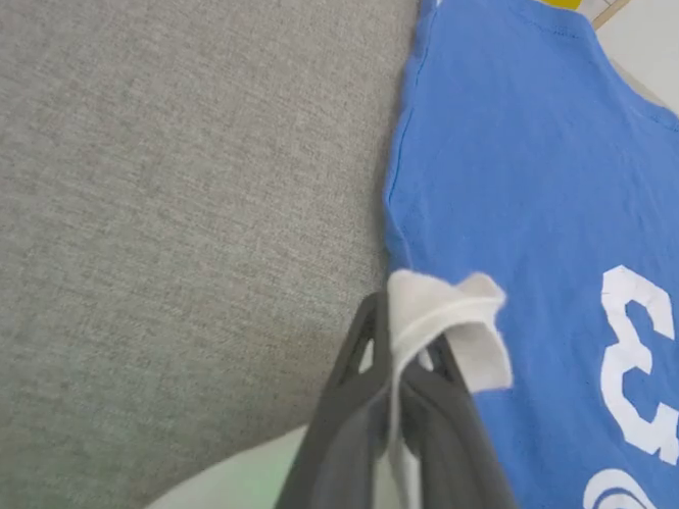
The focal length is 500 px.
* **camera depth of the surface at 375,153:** 19 cm
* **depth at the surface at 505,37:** 27 cm
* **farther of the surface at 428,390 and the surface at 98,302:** the surface at 98,302
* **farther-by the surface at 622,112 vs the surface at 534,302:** 11 cm
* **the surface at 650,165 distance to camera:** 29 cm
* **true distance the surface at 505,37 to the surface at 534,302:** 16 cm
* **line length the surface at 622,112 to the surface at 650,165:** 4 cm
